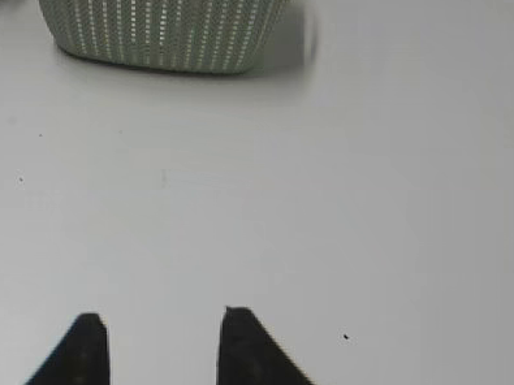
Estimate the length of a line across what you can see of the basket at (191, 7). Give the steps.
Physical size ≈ 18.5 cm
Edges: (40, 7), (284, 7)
Size in pixels = 284 - 40 = 244 px
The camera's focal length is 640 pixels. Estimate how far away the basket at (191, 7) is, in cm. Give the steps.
Depth = focal length * physical size / size in pixels = 640 * 18.5 / 244 = 48.5 cm
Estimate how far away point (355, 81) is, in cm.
53.2
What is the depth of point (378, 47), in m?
0.562
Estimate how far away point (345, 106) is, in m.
0.511
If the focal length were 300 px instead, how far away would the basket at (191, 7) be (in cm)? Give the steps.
Depth = focal length * physical size / size in pixels = 300 * 18.5 / 244 = 22.7 cm
